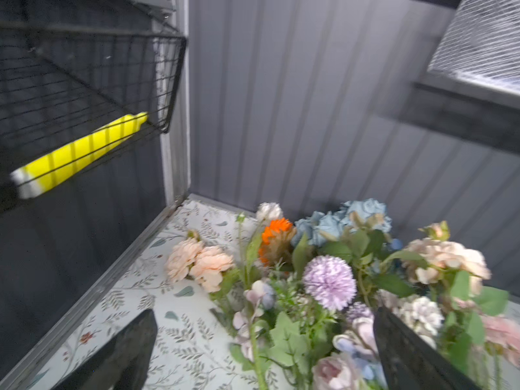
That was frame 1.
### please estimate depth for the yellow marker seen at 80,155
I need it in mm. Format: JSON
{"result_mm": 144}

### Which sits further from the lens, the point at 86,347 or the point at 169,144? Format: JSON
{"result": "point at 169,144"}

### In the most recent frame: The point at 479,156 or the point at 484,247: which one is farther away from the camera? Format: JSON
{"result": "point at 484,247"}

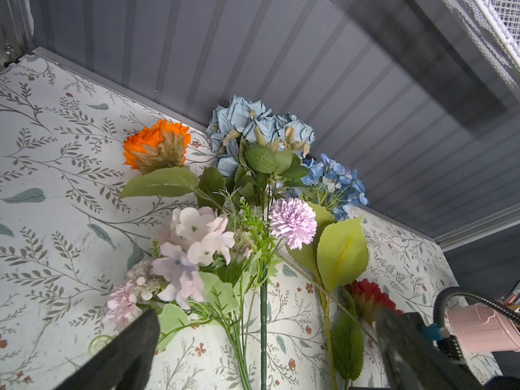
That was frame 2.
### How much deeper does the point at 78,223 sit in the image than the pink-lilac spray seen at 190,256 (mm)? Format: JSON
{"result_mm": 71}

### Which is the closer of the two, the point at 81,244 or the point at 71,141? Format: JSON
{"result": "point at 81,244"}

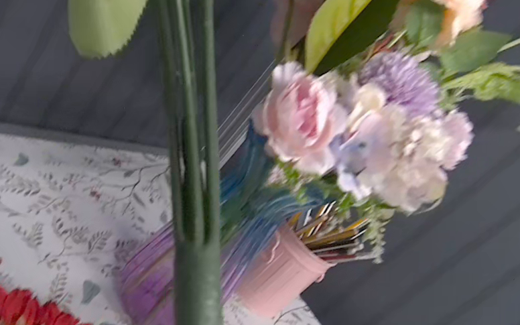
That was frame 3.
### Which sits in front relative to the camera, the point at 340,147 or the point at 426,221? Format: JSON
{"result": "point at 340,147"}

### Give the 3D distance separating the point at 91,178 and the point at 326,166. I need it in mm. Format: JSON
{"result_mm": 346}

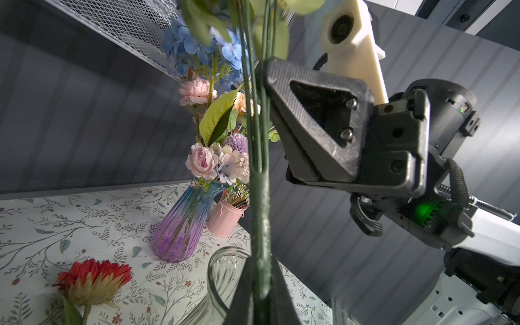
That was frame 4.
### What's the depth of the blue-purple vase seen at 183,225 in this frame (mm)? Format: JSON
{"result_mm": 416}

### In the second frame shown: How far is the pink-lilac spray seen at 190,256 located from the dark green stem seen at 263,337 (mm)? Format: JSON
{"result_mm": 147}

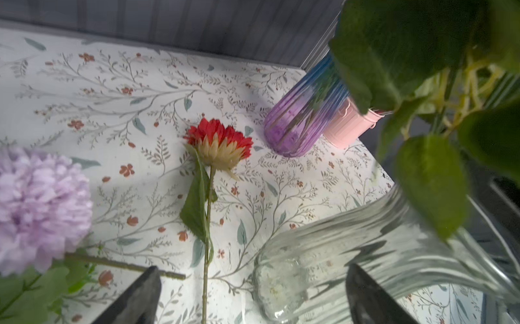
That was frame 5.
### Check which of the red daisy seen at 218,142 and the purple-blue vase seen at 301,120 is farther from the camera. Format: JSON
{"result": "purple-blue vase"}

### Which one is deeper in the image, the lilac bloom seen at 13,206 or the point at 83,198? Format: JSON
{"result": "point at 83,198"}

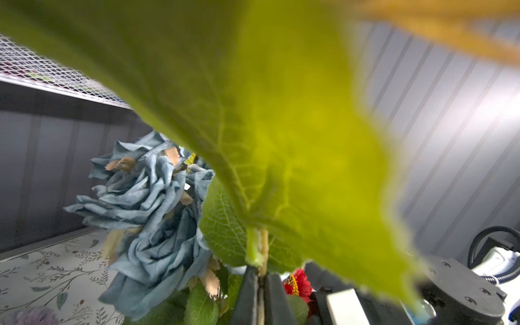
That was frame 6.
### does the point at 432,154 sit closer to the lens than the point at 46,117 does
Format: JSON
{"result": false}

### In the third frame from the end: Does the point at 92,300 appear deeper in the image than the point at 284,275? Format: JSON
{"result": false}

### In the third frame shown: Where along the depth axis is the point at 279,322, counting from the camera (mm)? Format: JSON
{"result_mm": 621}

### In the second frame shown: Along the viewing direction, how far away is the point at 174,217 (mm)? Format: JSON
{"result_mm": 208}

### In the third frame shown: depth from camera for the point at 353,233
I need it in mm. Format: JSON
{"result_mm": 539}

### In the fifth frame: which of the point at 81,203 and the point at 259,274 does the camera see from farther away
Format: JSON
{"result": "point at 259,274"}

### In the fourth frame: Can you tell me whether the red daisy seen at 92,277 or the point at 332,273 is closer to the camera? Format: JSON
{"result": "red daisy seen at 92,277"}

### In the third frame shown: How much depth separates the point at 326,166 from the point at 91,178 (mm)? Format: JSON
{"result_mm": 234}

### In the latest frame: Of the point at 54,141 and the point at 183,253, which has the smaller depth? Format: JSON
{"result": "point at 183,253"}

